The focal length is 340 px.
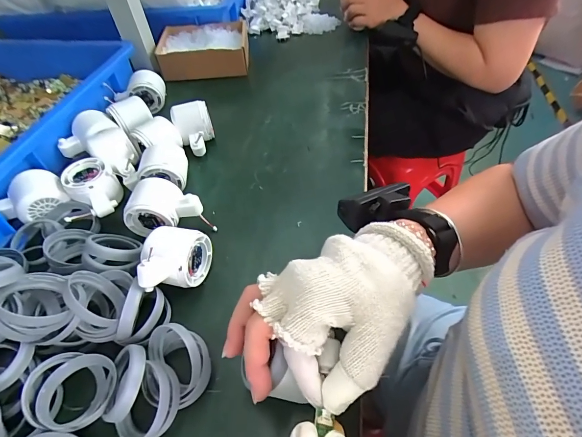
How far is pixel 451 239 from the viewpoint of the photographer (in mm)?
269

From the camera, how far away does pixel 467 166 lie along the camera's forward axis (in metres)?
1.125

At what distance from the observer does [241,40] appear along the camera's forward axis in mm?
758

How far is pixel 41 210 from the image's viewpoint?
0.422m

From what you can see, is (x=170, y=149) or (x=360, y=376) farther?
(x=170, y=149)

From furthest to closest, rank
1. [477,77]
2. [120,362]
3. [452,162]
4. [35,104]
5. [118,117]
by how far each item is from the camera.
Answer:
[452,162], [477,77], [35,104], [118,117], [120,362]

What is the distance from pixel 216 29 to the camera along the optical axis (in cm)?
72.5

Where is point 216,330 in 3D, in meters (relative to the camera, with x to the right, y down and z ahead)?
(-0.075, 0.113, 0.344)

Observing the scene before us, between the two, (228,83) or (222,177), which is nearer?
(222,177)

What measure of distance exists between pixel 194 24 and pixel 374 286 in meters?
0.732

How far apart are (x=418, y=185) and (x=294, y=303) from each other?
0.929m

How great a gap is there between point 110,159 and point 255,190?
206 millimetres

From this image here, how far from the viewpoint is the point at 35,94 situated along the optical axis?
2.126 feet

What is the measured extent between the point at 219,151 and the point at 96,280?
0.273 meters

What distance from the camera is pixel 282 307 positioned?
234mm

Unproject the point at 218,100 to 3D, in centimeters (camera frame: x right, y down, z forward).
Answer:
(-13.9, -22.8, 65.8)

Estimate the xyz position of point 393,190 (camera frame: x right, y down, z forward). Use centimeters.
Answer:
(9.5, -2.6, 31.9)

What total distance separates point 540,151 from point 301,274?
0.790 ft

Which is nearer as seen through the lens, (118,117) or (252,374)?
(252,374)

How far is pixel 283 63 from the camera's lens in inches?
29.09

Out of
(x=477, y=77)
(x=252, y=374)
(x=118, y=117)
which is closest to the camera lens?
(x=252, y=374)

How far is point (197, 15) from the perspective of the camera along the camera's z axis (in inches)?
28.22

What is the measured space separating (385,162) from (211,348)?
76.0 centimetres
